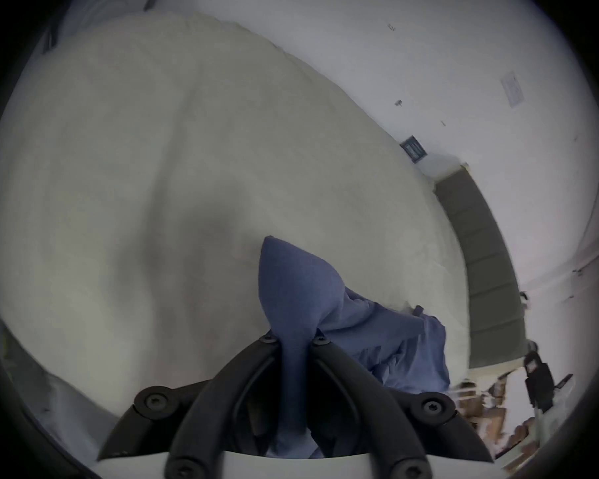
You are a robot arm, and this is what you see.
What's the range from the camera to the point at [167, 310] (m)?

0.112 m.

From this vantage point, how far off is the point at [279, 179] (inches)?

8.8 in.

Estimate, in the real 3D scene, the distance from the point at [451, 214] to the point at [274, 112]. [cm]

108.5 cm.

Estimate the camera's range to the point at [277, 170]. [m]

0.225 m.

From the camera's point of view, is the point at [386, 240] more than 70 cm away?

No.

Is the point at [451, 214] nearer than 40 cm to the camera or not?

No.

